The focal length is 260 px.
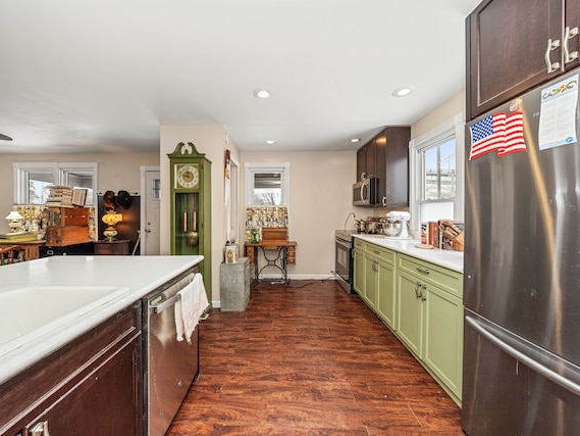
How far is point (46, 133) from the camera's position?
361 cm

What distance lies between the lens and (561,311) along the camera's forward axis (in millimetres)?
974

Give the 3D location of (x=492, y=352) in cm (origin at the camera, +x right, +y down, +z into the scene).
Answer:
(96, 64, 128)

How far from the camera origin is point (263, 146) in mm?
4383

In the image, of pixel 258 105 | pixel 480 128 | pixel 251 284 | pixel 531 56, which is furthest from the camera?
pixel 251 284

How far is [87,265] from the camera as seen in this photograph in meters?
1.52

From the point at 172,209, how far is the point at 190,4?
2.16 metres

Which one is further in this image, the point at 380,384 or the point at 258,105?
the point at 258,105

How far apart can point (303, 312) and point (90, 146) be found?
14.7 ft

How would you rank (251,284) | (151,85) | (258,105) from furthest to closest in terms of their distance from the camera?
(251,284) > (258,105) > (151,85)

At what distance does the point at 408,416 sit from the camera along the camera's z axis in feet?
5.22

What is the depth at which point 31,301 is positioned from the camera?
3.43 feet

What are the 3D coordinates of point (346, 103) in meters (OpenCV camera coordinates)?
(0.58, -1.20, 2.77)

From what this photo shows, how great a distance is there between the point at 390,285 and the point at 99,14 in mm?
2992

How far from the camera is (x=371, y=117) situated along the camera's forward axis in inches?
125

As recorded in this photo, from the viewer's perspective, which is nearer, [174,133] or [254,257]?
[174,133]

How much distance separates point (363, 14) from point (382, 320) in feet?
8.64

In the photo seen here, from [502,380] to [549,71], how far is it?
1.32 metres

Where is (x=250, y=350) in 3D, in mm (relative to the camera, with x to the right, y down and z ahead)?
(-353, 1158, 2254)

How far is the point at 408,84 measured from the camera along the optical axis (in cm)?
239

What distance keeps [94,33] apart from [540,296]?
9.08 ft

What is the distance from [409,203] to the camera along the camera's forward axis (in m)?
3.41
